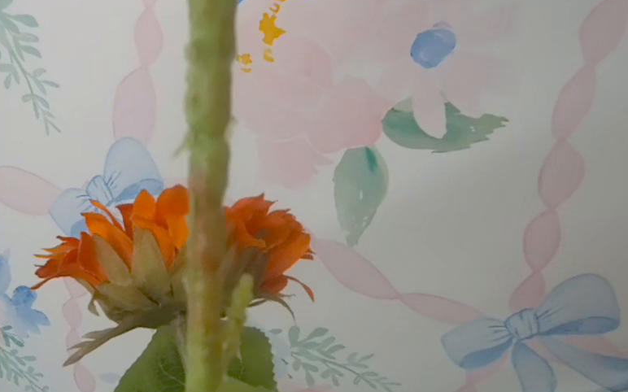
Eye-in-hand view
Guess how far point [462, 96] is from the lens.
Roughly 17.9 inches
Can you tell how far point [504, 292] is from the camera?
Roughly 20.7 inches
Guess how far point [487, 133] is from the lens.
Roughly 18.4 inches
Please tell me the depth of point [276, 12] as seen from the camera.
Roughly 17.2 inches
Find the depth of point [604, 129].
Roughly 18.0 inches
